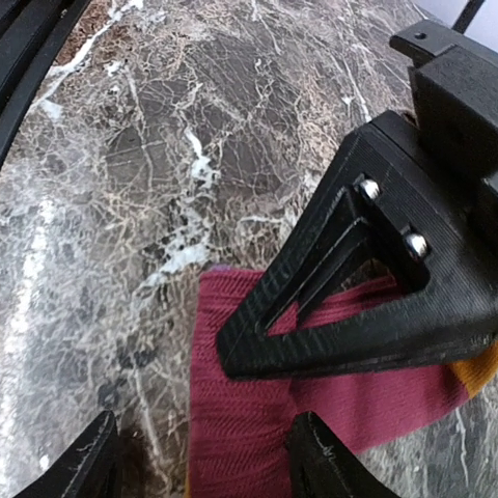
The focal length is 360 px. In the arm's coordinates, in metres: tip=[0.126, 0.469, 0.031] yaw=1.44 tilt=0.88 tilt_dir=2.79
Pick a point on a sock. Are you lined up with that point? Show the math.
Sock: pixel (241, 420)
Going straight down, the gripper lands at: (203, 428)
Offset right in the picture ≈ 0.011 m
Offset up in the picture ≈ 0.002 m
Picture right, in the arm's axes = (cos(yaw), sin(yaw)) = (cos(1.44), sin(1.44)) = (0.130, 0.991)
Picture up, in the arm's axes = (-sin(yaw), cos(yaw)) = (-0.991, 0.130)
Move = offset right * picture right + offset up * picture up = 0.011 * (0.130, 0.991) + 0.002 * (-0.991, 0.130) = (-0.001, 0.011) m
Target = tip + move = (0.126, 0.469) + (-0.001, 0.011) = (0.125, 0.480) m
Distance to move = sqrt((-0.001)^2 + 0.011^2) = 0.011 m
Lined up (within 0.02 m)? 0.011 < 0.02, so yes
